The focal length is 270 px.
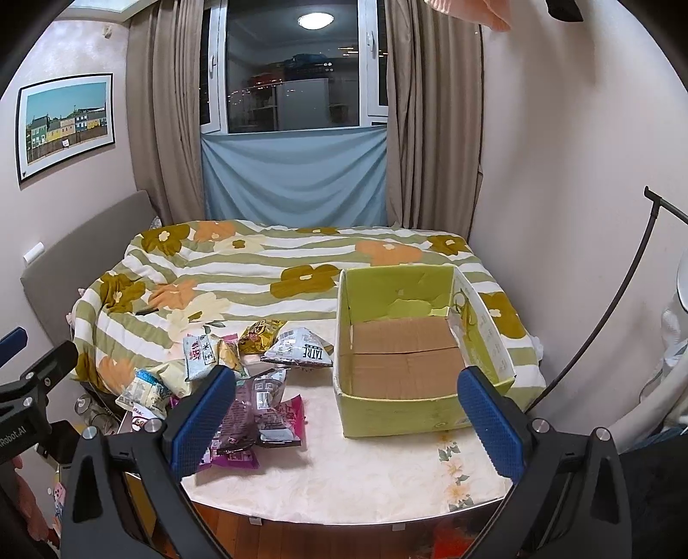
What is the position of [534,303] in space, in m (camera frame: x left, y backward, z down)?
(-0.766, -0.873, 0.045)

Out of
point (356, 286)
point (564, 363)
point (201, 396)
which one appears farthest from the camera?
point (564, 363)

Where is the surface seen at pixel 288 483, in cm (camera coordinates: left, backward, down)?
(8.0, -29.5, 26.7)

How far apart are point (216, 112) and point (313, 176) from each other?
80.3 cm

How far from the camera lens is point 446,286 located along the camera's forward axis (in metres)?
0.54

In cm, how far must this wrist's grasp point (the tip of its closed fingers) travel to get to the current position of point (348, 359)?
32.4

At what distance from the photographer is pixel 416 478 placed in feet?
0.97

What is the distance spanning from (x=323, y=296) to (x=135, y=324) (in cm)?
75.5

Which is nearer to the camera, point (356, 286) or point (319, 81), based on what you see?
point (356, 286)

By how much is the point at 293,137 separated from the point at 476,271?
4.184 feet

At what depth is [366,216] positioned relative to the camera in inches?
66.51

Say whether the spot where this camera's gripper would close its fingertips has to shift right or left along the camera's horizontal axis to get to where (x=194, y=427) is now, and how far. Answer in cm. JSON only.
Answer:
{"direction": "left", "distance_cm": 5.2}

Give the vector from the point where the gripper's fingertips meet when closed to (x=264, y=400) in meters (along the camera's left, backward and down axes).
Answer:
(0.099, -0.163, 0.095)

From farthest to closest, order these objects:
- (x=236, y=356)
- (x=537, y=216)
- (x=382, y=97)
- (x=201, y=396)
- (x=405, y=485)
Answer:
(x=382, y=97) → (x=537, y=216) → (x=236, y=356) → (x=405, y=485) → (x=201, y=396)

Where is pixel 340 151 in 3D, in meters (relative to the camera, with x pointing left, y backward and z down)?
(0.028, -1.463, -0.866)

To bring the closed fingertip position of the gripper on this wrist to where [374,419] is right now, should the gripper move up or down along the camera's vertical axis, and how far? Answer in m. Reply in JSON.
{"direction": "down", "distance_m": 0.129}

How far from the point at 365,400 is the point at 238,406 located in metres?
0.15

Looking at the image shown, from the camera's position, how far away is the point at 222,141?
1352mm

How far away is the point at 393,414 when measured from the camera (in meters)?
0.30

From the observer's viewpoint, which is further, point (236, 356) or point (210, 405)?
point (236, 356)

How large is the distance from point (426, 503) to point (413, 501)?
1.8 cm

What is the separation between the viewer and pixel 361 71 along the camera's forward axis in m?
1.17

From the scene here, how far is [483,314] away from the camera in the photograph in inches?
15.70

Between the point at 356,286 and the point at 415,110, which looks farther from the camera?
the point at 415,110

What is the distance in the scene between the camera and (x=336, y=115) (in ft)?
4.46

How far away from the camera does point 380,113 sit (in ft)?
4.33

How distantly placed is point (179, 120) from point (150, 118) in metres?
0.25
